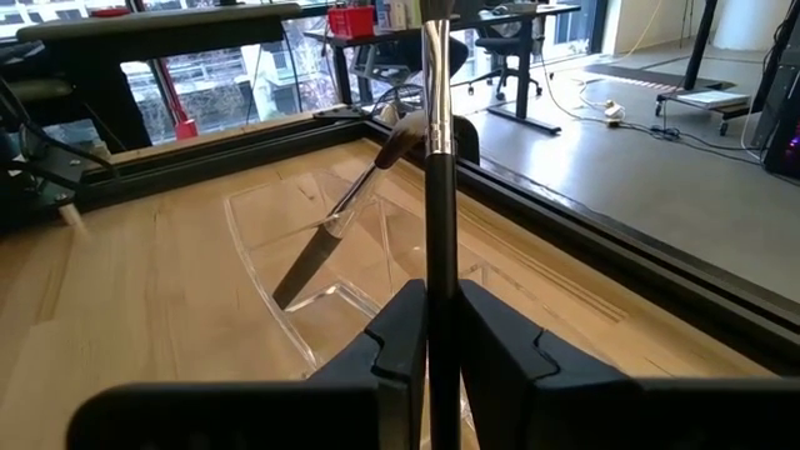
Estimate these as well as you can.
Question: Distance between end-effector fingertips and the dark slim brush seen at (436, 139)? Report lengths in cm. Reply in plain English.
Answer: From the fingertips, the distance to the dark slim brush seen at (436, 139) comes to 4.1 cm.

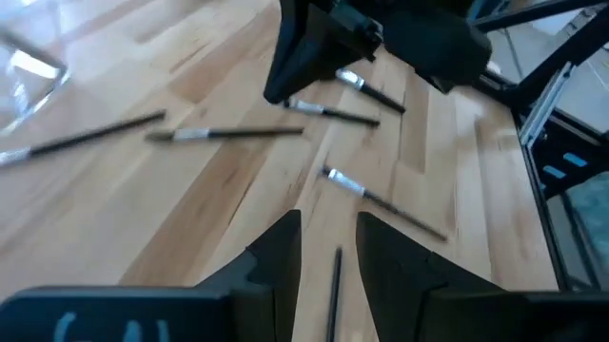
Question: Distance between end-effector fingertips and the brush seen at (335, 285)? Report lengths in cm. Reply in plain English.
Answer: From the fingertips, the distance to the brush seen at (335, 285) comes to 16.0 cm.

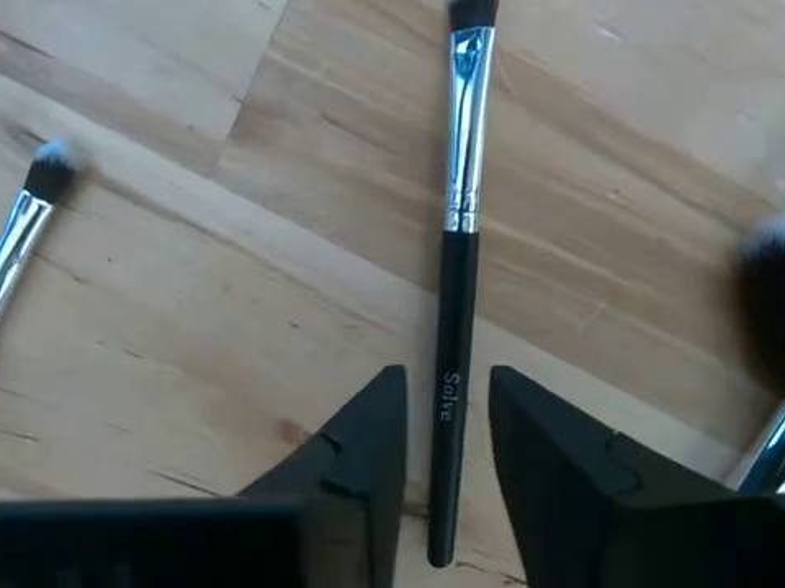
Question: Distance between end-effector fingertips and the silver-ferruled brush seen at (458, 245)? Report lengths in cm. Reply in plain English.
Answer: From the fingertips, the distance to the silver-ferruled brush seen at (458, 245) comes to 3.0 cm.

